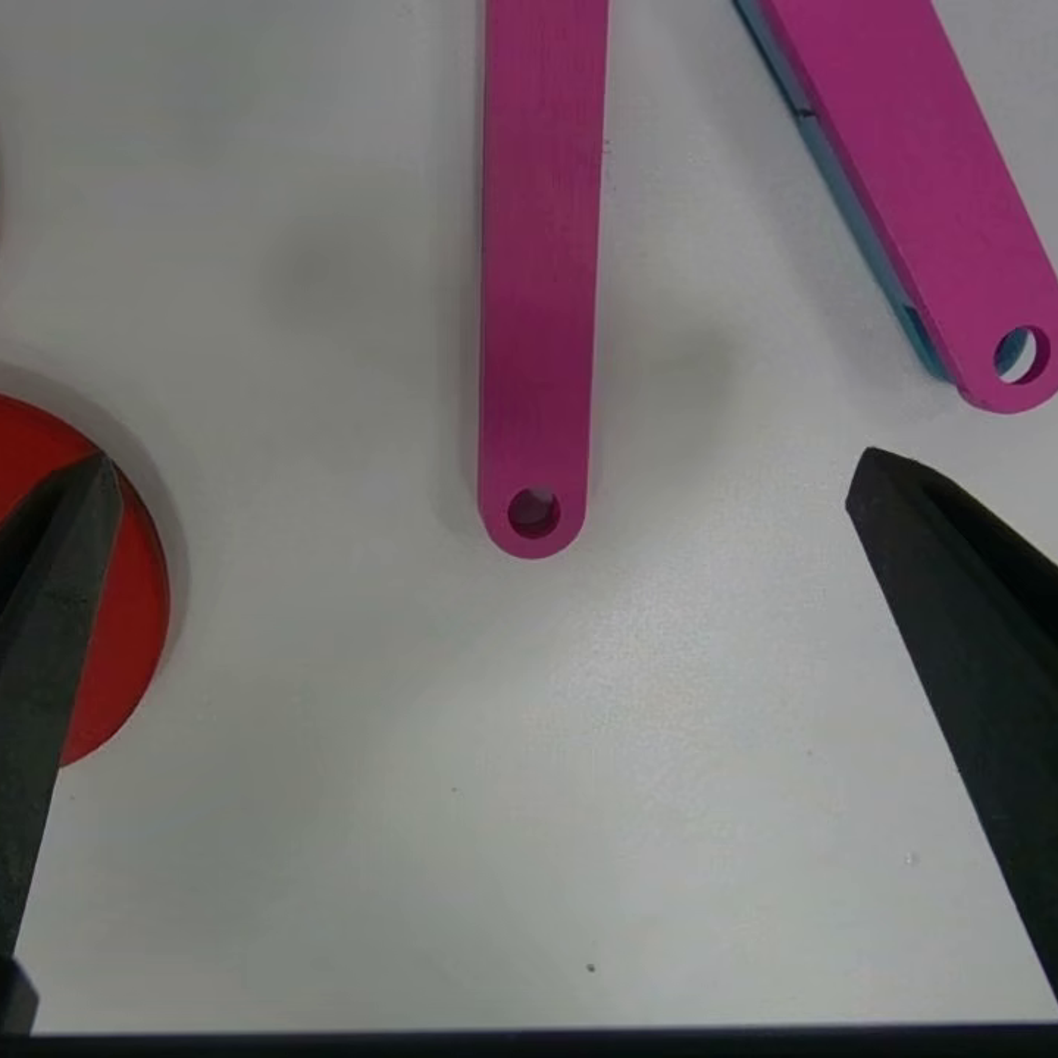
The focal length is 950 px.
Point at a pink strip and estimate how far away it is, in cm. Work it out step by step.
Location: (541, 156)
Opposite edges: (482, 277), (595, 279)
Apparent size = sqrt((595 - 482)^2 + (279 - 277)^2) = 113 px
Physical size ≈ 1.8 cm
Depth = focal length * physical size / apparent size = 950 * 1.8 / 113 = 15.1 cm
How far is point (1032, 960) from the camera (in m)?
0.200
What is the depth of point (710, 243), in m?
0.158
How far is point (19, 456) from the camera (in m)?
0.156
